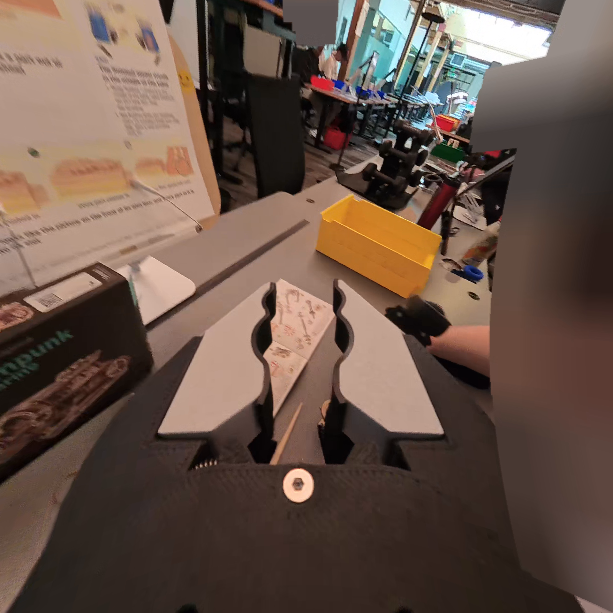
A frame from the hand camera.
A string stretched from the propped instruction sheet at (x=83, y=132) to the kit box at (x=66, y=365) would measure 0.223 metres.
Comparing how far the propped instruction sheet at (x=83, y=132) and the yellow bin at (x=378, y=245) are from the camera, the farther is the yellow bin.
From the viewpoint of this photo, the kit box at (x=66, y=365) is 0.226 metres away.
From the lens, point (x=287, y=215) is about 0.785 metres away.
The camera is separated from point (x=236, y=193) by 2.338 metres.
